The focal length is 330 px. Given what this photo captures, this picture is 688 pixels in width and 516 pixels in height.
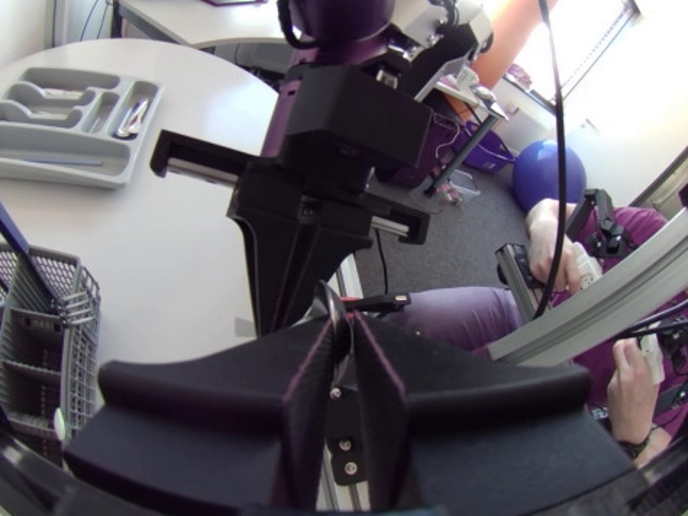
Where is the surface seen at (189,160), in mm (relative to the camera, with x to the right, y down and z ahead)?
(-75, -46, 141)

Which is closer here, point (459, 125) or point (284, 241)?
point (284, 241)

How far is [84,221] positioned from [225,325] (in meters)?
0.255

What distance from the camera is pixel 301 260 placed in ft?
0.531

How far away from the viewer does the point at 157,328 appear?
1.123ft

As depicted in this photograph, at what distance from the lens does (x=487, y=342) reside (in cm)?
72.7

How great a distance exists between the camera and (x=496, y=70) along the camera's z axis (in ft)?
5.926

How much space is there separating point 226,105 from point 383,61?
617 millimetres

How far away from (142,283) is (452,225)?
6.259 ft

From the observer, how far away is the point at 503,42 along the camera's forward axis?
1.625 metres

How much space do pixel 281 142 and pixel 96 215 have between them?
393mm

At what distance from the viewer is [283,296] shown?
16.4 centimetres

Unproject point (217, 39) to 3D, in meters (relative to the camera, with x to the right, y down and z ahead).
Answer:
(-0.378, -0.639, 0.765)

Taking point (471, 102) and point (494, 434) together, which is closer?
point (494, 434)

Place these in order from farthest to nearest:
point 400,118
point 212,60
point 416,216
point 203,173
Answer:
1. point 212,60
2. point 416,216
3. point 203,173
4. point 400,118

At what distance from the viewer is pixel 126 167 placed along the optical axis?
0.395 meters

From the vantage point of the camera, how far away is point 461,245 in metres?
1.920

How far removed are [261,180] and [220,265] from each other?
1.033ft

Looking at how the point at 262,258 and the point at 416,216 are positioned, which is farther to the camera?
the point at 416,216

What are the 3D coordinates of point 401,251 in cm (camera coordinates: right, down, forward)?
(29.6, -3.2, 166.6)

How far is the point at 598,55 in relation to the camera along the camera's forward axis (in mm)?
2174

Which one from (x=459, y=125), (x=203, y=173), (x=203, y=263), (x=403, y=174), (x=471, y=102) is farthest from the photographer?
(x=403, y=174)

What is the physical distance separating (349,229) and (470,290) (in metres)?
0.713
